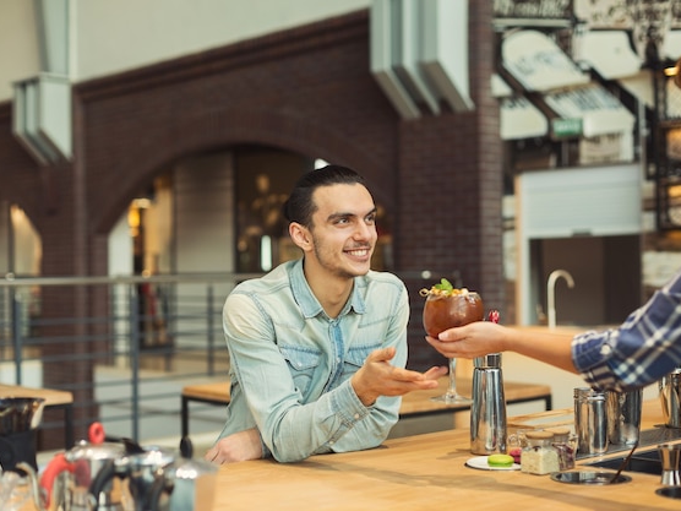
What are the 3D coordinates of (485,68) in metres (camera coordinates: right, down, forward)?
(0.98, -1.27, 6.97)

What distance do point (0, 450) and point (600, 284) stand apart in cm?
534

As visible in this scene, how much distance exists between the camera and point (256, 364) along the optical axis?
7.86 feet

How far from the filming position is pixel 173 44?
9451mm

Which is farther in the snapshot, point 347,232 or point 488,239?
point 488,239

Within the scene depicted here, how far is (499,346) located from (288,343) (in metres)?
0.77

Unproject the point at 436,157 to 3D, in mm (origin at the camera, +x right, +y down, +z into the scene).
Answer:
(672, -685, 7213)

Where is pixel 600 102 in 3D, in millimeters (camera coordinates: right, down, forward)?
(1633, -961, 6463)

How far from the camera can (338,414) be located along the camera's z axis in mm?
2213

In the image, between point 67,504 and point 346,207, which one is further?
point 346,207

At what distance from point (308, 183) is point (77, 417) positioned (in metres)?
8.08

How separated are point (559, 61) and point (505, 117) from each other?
0.55 metres

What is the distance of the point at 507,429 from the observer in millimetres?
2364

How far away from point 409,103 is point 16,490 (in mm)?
5830

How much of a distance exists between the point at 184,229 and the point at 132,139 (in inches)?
59.2

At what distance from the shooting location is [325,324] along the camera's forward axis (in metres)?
2.53

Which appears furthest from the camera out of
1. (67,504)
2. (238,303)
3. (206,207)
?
(206,207)

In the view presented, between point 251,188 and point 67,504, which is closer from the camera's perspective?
point 67,504

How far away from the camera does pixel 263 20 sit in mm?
8521

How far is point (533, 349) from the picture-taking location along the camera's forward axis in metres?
1.77

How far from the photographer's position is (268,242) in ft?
33.2

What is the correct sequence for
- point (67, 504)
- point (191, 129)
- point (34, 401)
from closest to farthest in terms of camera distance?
1. point (67, 504)
2. point (34, 401)
3. point (191, 129)

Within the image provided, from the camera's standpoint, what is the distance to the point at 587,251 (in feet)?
21.9
